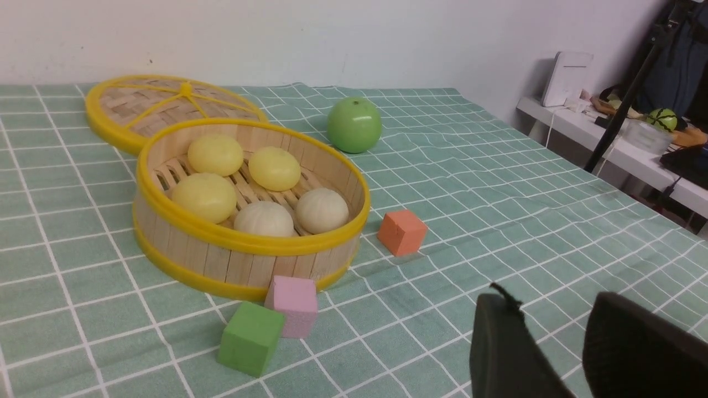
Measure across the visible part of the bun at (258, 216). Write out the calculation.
True size ≈ 4.9 cm
Edge pixels: (236, 215), (292, 220)
Size in pixels = √((292 - 236)² + (220 - 215)²) = 56 px
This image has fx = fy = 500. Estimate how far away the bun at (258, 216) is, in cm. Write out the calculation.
Depth = focal length × true size / size in pixels = 500 × 4.9 / 56 = 43.8 cm
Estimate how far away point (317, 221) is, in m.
0.47
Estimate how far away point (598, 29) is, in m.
1.43
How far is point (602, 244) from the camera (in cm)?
70.7
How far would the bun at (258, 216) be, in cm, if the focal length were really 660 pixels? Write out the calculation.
Depth = focal length × true size / size in pixels = 660 × 4.9 / 56 = 57.8 cm
